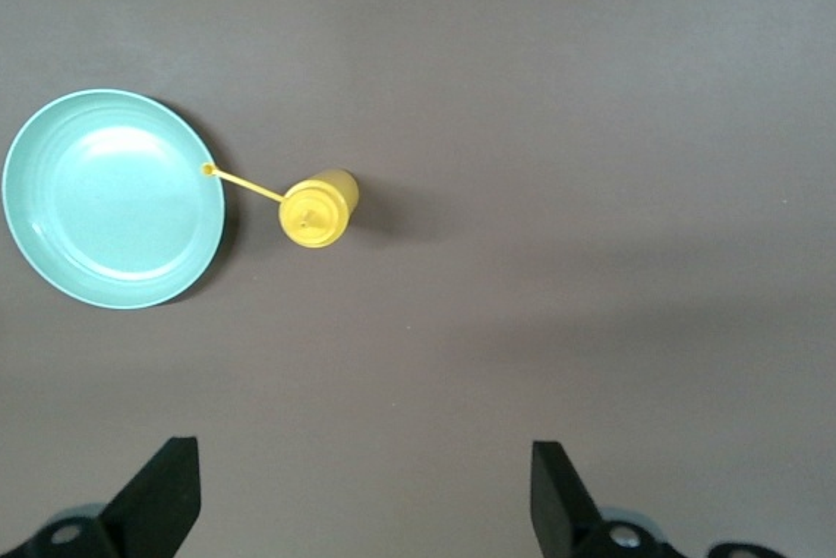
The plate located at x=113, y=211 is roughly 0.197 m across.
